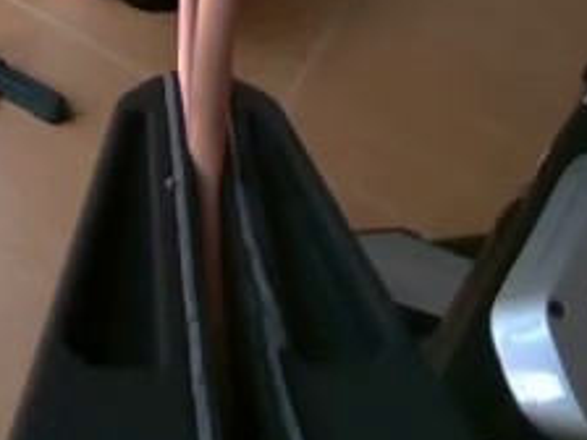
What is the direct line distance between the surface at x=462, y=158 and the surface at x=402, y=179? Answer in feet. ~0.3 feet
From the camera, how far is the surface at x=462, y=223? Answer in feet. ~4.0 feet
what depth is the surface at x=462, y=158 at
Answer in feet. ~4.1 feet
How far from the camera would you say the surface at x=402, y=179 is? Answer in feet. ~4.0 feet
